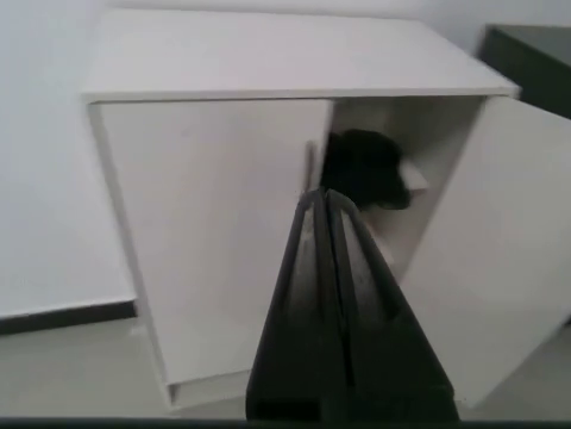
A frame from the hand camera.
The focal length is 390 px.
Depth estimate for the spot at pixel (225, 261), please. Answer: about 53.2 cm
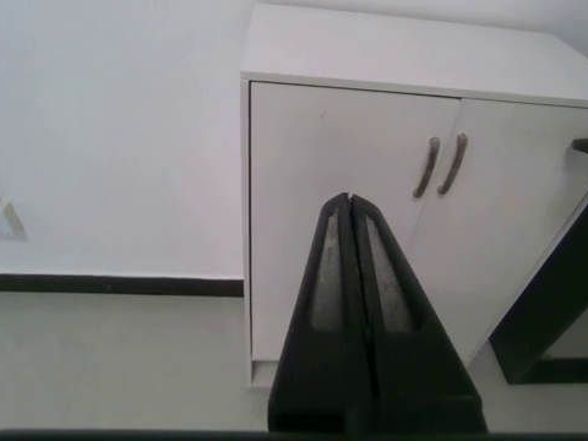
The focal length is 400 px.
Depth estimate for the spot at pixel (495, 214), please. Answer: about 55.4 cm
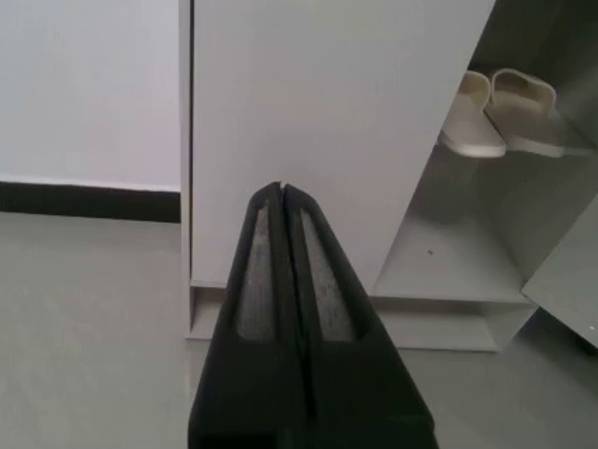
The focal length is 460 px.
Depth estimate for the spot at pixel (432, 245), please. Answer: about 71.1 cm
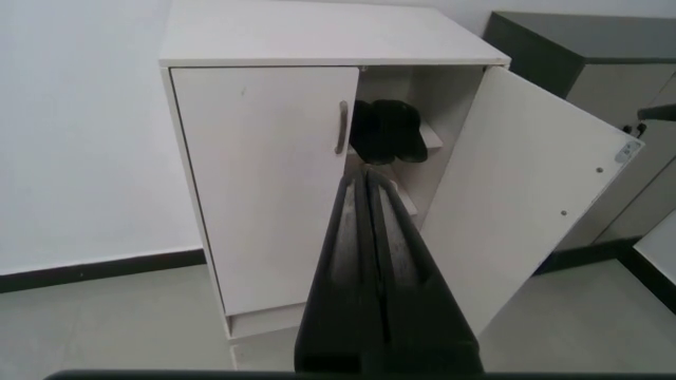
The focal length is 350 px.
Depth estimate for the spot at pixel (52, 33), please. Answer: about 56.5 cm
